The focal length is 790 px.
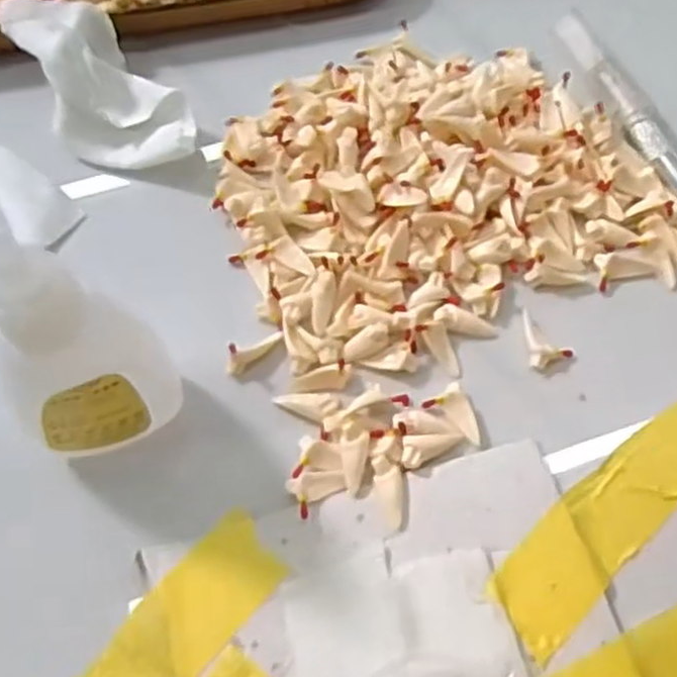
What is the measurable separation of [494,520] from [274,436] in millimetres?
56

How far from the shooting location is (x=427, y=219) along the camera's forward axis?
0.684 feet

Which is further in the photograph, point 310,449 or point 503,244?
point 503,244

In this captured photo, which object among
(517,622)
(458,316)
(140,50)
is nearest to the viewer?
(517,622)

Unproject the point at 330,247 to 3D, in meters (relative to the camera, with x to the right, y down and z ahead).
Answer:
(-0.002, -0.024, 0.209)

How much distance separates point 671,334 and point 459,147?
2.96 inches

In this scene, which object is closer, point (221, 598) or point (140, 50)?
point (221, 598)

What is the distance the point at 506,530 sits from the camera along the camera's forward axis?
0.18 metres

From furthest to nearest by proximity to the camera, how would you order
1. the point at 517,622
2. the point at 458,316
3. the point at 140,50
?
the point at 140,50, the point at 458,316, the point at 517,622

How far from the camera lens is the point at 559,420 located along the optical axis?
19.2 cm

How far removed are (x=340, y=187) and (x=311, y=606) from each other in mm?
107

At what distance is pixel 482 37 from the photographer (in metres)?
0.25

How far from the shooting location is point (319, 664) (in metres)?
0.16

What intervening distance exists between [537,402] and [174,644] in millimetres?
101

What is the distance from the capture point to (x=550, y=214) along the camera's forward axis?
21.3cm

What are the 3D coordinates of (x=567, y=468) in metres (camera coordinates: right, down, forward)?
(0.055, 0.031, 0.186)

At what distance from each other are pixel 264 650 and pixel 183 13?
18.6 cm

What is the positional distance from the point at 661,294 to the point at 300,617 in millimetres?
125

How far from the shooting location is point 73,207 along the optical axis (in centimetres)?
22.0

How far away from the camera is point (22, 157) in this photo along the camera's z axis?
0.727ft

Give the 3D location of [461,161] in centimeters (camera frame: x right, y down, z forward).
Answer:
(3.3, -4.8, 21.2)

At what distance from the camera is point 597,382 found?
197 millimetres
